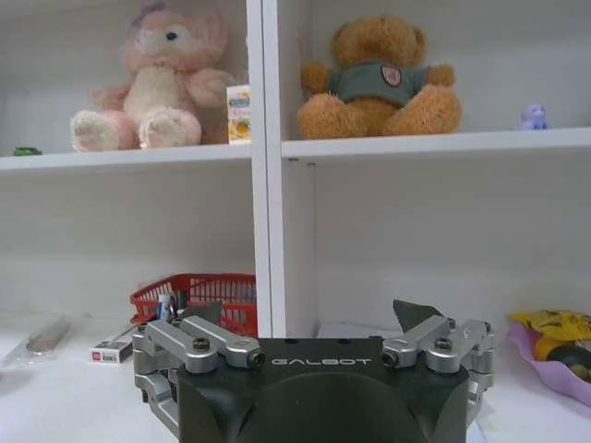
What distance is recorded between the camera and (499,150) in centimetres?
40.5

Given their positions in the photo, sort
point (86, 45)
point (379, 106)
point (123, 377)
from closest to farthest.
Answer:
point (379, 106) → point (123, 377) → point (86, 45)

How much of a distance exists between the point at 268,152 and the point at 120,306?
572 millimetres

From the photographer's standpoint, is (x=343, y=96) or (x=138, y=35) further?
(x=138, y=35)

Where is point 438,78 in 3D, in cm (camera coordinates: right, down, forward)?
(21.2, -21.1, 51.9)

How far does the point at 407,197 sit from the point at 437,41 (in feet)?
0.87

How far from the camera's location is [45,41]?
2.524 ft

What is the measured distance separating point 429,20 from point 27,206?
92.6 centimetres

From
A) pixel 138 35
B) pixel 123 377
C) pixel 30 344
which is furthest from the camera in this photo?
pixel 30 344

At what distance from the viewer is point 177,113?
50.0 centimetres

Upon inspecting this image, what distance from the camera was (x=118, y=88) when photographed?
613 millimetres

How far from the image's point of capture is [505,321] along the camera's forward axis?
24.65 inches

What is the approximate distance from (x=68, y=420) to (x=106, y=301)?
1.262ft

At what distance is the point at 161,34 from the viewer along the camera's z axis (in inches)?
22.83

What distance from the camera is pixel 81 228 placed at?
0.81 meters

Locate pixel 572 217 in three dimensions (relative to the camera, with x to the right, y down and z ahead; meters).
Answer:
(0.456, -0.012, 0.582)

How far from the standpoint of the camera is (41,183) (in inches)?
32.19

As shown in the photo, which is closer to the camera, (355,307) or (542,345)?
(542,345)

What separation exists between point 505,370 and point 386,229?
0.938 ft

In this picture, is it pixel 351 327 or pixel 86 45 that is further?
pixel 86 45

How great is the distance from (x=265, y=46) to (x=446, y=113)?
229 mm

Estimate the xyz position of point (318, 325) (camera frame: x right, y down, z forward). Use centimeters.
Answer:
(5.2, 19.5, 70.3)

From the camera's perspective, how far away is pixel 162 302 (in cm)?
52.9
